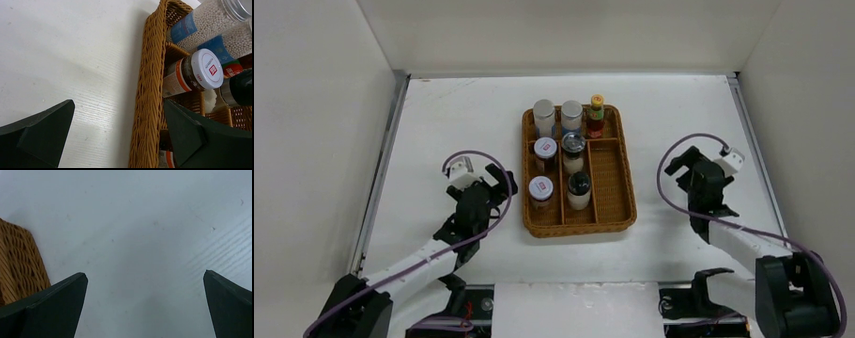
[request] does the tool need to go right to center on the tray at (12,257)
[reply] No.
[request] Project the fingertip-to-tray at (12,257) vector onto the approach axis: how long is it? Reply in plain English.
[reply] In the pointing direction, the distance still to close between the jaws and the tray at (12,257) is 8.1 centimeters.
